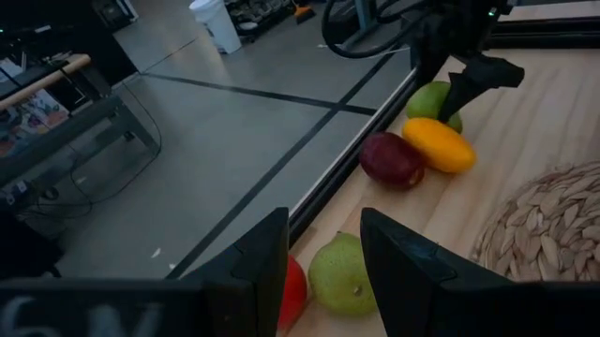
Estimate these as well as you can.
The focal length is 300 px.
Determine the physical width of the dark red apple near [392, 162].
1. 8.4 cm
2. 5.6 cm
1. 8.4 cm
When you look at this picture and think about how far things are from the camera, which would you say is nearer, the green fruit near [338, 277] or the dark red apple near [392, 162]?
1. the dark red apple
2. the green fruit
2. the green fruit
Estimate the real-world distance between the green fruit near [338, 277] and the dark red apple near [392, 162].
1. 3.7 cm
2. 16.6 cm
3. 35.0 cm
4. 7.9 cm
2. 16.6 cm
